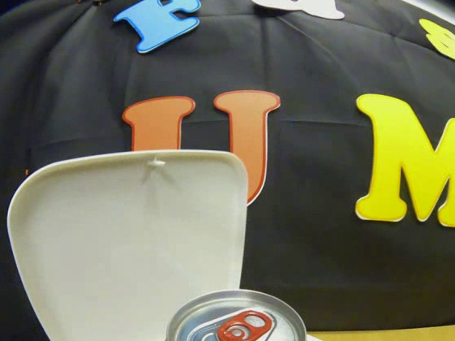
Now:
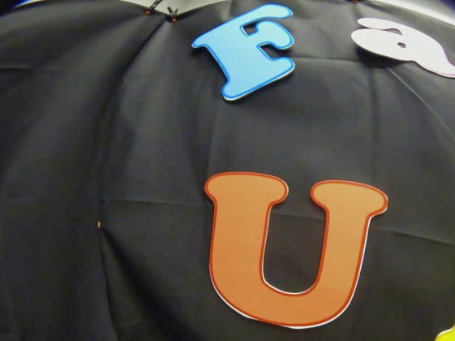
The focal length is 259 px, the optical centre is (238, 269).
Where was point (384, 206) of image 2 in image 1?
[277, 103]
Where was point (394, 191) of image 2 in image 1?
[284, 92]
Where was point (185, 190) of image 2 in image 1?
[104, 124]
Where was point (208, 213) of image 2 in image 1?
[126, 135]
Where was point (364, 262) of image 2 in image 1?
[269, 147]
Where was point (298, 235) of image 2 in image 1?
[207, 136]
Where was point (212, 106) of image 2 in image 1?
[127, 59]
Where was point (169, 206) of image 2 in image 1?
[92, 138]
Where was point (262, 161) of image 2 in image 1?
[171, 89]
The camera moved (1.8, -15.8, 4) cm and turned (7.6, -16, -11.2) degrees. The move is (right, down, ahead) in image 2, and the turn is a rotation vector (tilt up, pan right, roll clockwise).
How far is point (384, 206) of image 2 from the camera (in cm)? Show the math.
Same point in image 1: (277, 103)
Lens distortion: too large to triangulate
Estimated depth ≈ 35.0 cm
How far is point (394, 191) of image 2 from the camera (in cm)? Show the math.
Same point in image 1: (284, 92)
Lens distortion: too large to triangulate
Estimated depth ≈ 33.9 cm
